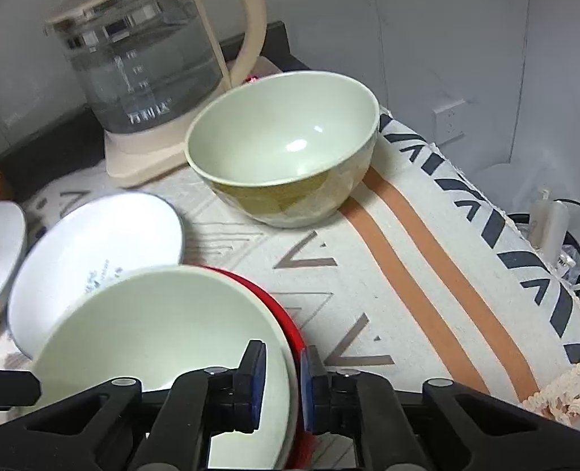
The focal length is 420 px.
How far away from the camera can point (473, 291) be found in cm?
25.9

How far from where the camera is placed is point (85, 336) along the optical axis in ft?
0.627

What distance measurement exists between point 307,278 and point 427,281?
0.271 ft

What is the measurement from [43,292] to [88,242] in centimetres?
6.1

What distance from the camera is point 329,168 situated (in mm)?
257

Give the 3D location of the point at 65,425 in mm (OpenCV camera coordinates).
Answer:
(-46, 39, 71)

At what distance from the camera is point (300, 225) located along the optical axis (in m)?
0.317

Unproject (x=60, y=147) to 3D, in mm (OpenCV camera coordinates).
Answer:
(-296, -117, 483)

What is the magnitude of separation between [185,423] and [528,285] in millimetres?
255

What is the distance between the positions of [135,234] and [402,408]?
313mm

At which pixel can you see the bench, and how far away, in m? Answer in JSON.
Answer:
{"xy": [414, 262], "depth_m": 0.283}

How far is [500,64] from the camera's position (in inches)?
29.50

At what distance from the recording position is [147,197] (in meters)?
0.345

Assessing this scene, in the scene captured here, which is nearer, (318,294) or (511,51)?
(318,294)

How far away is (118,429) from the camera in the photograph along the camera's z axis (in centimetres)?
7.1

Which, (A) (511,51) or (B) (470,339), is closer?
(B) (470,339)

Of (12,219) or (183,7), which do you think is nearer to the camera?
(183,7)

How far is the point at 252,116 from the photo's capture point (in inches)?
14.16
